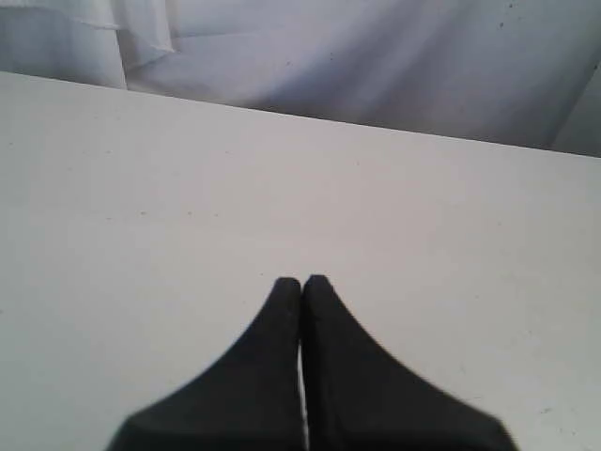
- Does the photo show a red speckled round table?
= Nope
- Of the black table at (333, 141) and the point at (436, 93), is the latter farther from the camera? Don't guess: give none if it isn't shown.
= none
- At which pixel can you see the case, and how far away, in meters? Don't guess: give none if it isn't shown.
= none
